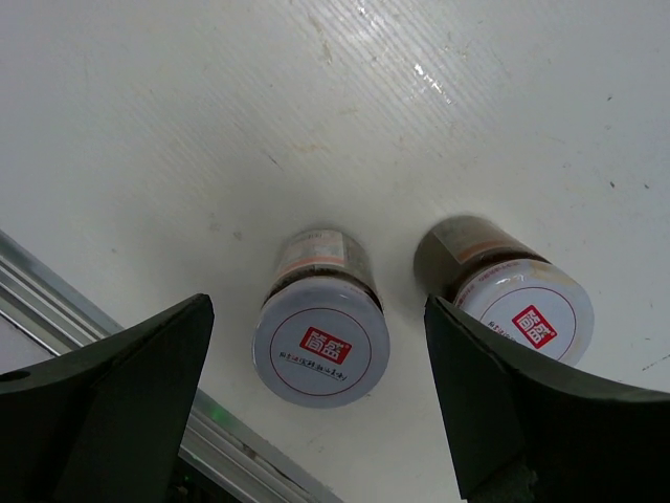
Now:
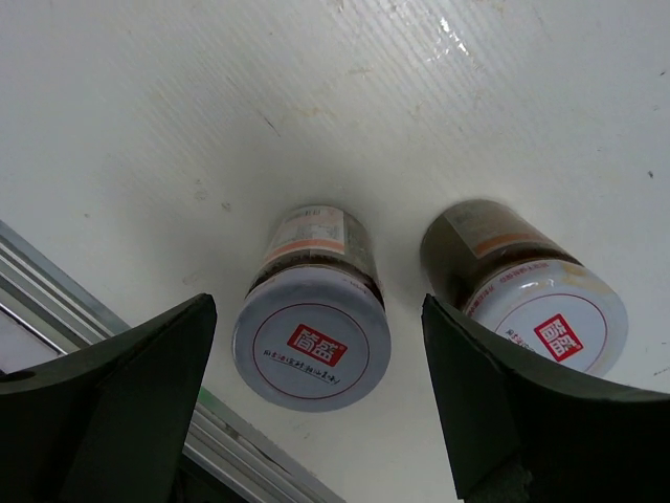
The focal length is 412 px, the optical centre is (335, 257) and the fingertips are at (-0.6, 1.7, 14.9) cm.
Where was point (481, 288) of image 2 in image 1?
[464, 288]
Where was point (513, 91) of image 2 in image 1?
[483, 121]
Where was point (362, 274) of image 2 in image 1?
[362, 283]
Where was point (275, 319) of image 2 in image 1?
[288, 323]
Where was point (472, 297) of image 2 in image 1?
[457, 296]
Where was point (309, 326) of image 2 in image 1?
[317, 328]
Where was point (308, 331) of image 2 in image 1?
[317, 333]
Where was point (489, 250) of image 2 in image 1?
[470, 257]
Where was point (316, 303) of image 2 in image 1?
[322, 307]
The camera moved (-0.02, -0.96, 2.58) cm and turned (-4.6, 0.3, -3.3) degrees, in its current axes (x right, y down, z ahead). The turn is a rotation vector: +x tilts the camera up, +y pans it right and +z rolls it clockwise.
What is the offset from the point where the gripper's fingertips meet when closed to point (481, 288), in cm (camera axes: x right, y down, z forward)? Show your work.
Same point in image 1: (464, 288)
Lens distortion: small
Without the rotation = (464, 288) rotated by (4.6, -0.3, 3.3) degrees = (460, 262)
Parallax in y = 262 - 288 = -26 px
Pixels from centre = 262 - 257 = 5 px
Depth = (focal length * move down - pixels from centre * move ahead) / parallax = (412 * (-0.96) - 5 * 2.58) / (-26) = (-395.52 - 12.9) / (-26) = -408.42 / (-26) = 15.7 cm
Right of the camera = (x - centre x) * depth / focal length = (481 - 335) * 15.7 / 412 = 5.6 cm
Down from the camera = (y - centre y) * depth / focal length = (288 - 257) * 15.7 / 412 = 1.2 cm
Offset = (right, down, depth) - fingertips = (5.6, 1.2, 15.7) - (-0.6, 1.7, 14.9) = (6.2, -0.5, 0.8) cm
Would closing now pinch that exact spot? no
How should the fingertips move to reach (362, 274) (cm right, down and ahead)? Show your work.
Same point in image 1: (362, 283)
Lens distortion: small
Without the rotation = (362, 283) rotated by (4.6, -0.3, 3.3) degrees = (359, 251)
Parallax in y = 251 - 274 = -23 px
Pixels from centre = 251 - 257 = -6 px
Depth = (focal length * move down - pixels from centre * move ahead) / parallax = (412 * (-0.96) - (-6) * 2.58) / (-23) = (-395.52 - (-15.48)) / (-23) = -380.04 / (-23) = 16.5 cm
Right of the camera = (x - centre x) * depth / focal length = (362 - 335) * 16.5 / 412 = 1.1 cm
Down from the camera = (y - centre y) * depth / focal length = (274 - 257) * 16.5 / 412 = 0.7 cm
Offset = (right, down, depth) - fingertips = (1.1, 0.7, 16.5) - (-0.6, 1.7, 14.9) = (1.7, -1.0, 1.6) cm
Would closing now pinch that exact spot? no
